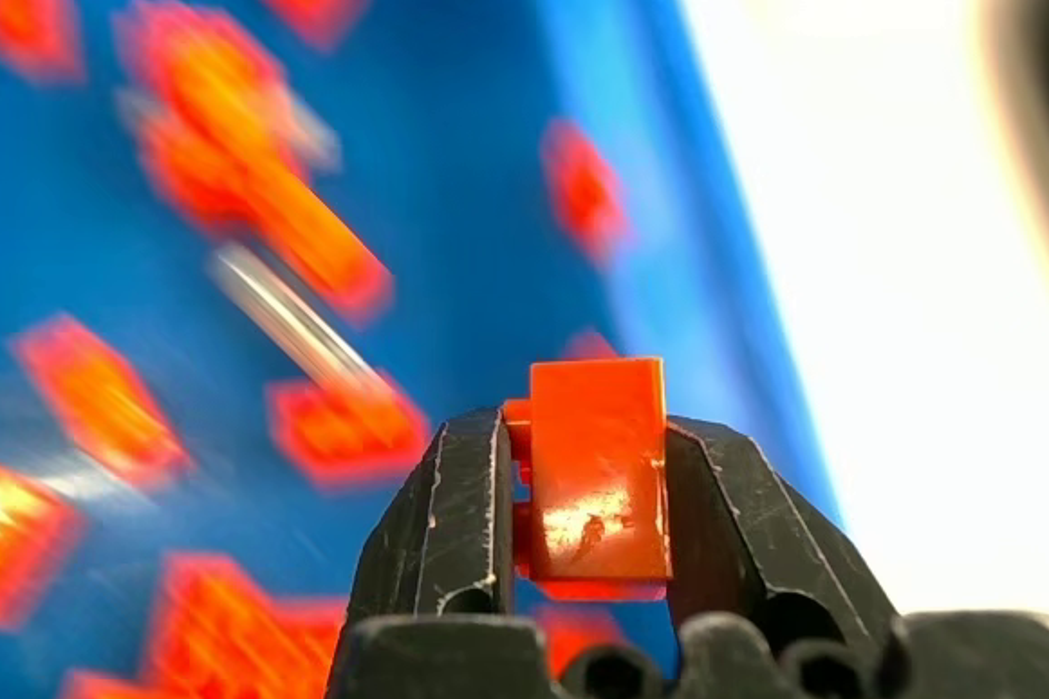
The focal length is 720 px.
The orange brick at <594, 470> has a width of 1.9 centimeters.
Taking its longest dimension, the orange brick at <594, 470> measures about 3.3 centimeters.
